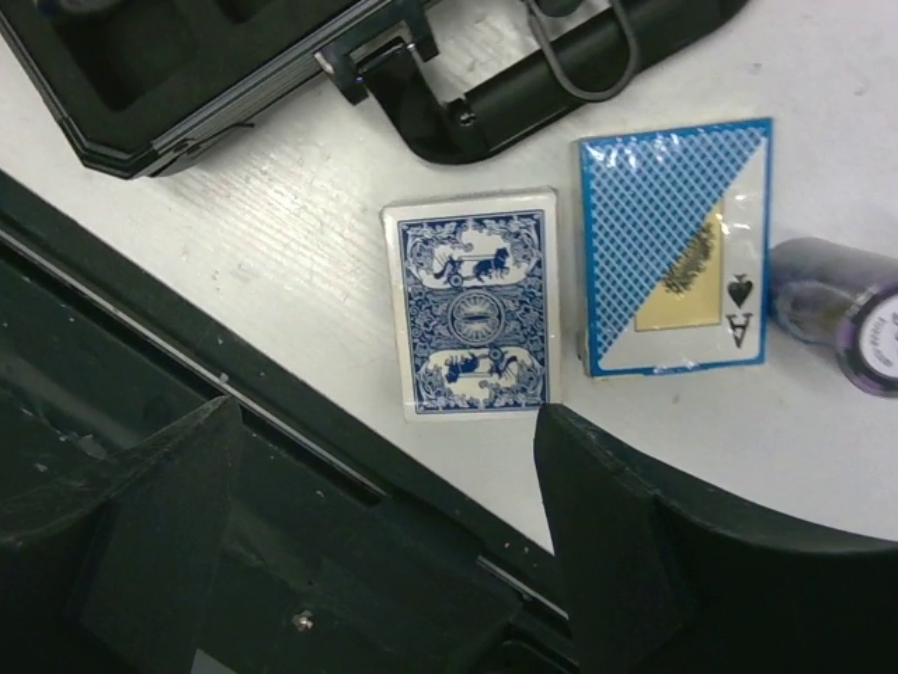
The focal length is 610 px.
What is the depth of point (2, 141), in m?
0.26
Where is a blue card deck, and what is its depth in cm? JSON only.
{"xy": [470, 246], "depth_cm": 23.2}
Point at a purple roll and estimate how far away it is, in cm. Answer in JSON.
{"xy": [891, 312], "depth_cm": 17.4}
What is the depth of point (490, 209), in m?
0.23
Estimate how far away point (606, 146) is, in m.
0.21
